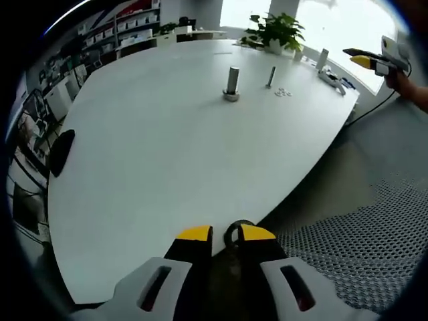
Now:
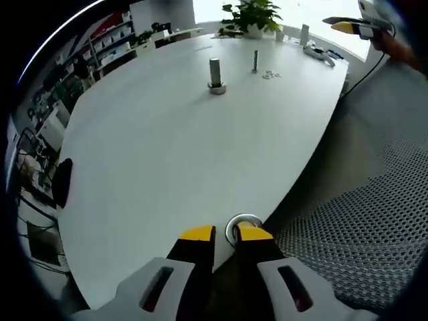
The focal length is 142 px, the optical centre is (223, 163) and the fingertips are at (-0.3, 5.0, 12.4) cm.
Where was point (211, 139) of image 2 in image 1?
[217, 142]
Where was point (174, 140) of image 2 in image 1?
[181, 135]
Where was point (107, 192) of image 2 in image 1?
[105, 172]
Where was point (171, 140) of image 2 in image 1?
[179, 135]
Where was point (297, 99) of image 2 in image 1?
[303, 120]
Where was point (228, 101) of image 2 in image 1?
[239, 110]
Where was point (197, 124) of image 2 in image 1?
[206, 126]
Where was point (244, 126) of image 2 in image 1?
[250, 136]
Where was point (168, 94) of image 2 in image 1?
[182, 90]
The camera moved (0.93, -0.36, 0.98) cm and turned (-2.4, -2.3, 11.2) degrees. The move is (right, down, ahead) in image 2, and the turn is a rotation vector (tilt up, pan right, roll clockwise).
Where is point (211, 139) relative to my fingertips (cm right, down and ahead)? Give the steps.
Match in image 1: (217, 142)
Lens distortion: small
Corrected for the turn = (217, 142) rotated by (2.4, 2.3, -11.2) degrees = (218, 137)
Disparity in x = 218 - 211 = 7 px, too small to triangulate
Estimated depth: about 18.1 cm
Right of the camera = (x - centre x) * depth / focal length = (211 - 223) * 18.1 / 142 = -1.5 cm
Down from the camera = (y - centre y) * depth / focal length = (139 - 163) * 18.1 / 142 = -3.1 cm
Offset = (right, down, depth) - fingertips = (-1.5, -3.1, 18.1) - (-0.3, 5.0, 12.4) = (-1.2, -8.1, 5.7) cm
Would the fingertips close on that exact spot? no
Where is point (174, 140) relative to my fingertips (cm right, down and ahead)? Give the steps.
Match in image 1: (181, 135)
Lens distortion: small
Corrected for the turn = (181, 135) rotated by (2.4, 2.3, -11.2) degrees = (182, 137)
Disparity in x = 182 - 174 = 8 px, too small to triangulate
Estimated depth: about 18.5 cm
Right of the camera: about -6.8 cm
Down from the camera: about -3.2 cm
Offset = (right, down, depth) - fingertips = (-6.8, -3.2, 18.5) - (-0.3, 5.0, 12.4) = (-6.5, -8.2, 6.1) cm
Would the fingertips close on that exact spot? no
